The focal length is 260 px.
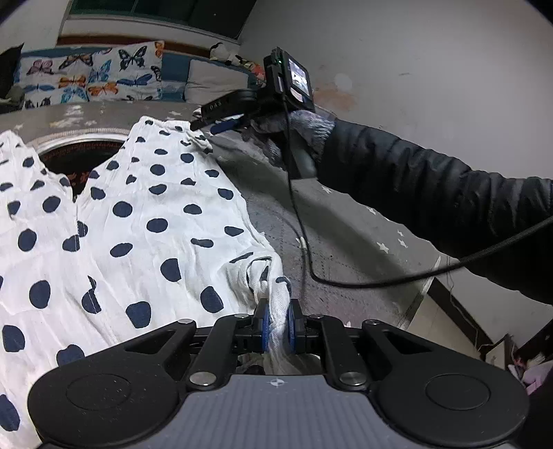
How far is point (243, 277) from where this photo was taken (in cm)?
18.5

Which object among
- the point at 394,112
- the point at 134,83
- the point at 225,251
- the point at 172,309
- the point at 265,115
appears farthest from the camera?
the point at 394,112

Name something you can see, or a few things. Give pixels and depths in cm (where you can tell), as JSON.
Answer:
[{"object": "cable", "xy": [342, 284]}, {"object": "grey star-print table", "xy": [346, 225], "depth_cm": 38.9}]

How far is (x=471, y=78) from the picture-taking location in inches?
42.50

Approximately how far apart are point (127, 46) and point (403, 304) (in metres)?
2.01

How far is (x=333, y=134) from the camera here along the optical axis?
11.45 inches

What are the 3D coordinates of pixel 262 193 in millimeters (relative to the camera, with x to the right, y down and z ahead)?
(-23, -68, 352)

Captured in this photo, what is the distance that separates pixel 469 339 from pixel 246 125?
208.8cm

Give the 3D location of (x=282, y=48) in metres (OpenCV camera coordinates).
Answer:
(0.041, -1.901, 2.002)

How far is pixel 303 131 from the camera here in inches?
11.54

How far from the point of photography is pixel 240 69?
6.259ft

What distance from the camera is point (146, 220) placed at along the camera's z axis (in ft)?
0.71

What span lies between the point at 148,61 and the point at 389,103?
175.1 centimetres

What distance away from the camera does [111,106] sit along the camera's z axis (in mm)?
394

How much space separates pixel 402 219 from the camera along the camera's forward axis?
0.31 metres

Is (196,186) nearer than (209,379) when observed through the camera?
No

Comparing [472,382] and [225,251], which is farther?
[225,251]

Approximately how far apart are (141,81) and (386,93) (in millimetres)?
1750
